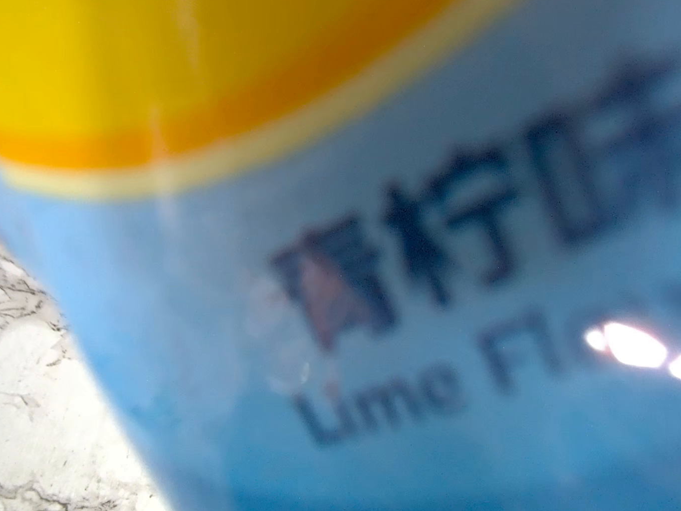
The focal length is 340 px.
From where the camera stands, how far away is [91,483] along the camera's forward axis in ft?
0.739

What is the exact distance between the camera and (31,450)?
223 mm

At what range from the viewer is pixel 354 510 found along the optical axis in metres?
0.065

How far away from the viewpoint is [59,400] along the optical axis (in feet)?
0.758

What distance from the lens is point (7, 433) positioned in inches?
8.75

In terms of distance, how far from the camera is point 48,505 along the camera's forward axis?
219mm

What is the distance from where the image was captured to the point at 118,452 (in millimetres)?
231

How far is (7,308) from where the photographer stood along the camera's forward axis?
0.236 metres

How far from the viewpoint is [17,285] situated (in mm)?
240
